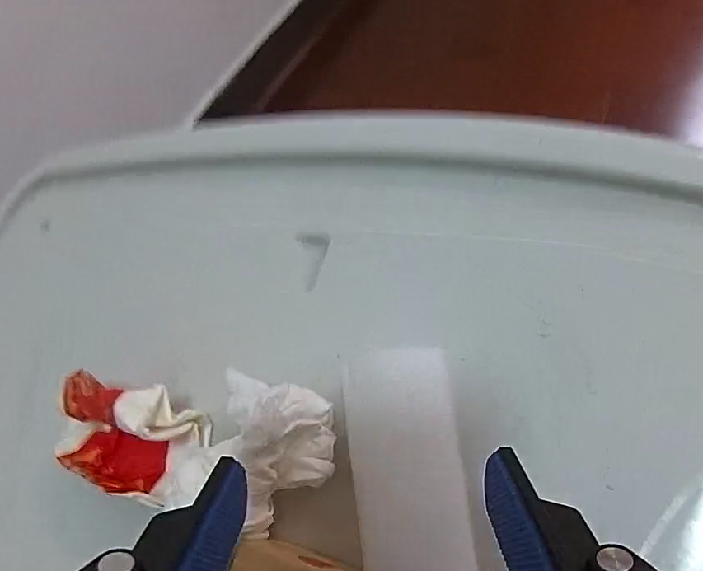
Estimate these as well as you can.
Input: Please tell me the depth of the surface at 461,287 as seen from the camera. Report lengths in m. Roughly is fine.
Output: about 0.19 meters
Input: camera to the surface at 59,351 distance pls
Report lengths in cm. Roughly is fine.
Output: about 26 centimeters
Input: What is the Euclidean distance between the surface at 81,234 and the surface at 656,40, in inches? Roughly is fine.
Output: about 38 inches
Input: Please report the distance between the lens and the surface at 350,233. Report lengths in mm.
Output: about 225 millimeters
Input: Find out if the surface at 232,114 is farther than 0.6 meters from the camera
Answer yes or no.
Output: yes
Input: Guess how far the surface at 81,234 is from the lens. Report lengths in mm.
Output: about 305 millimeters
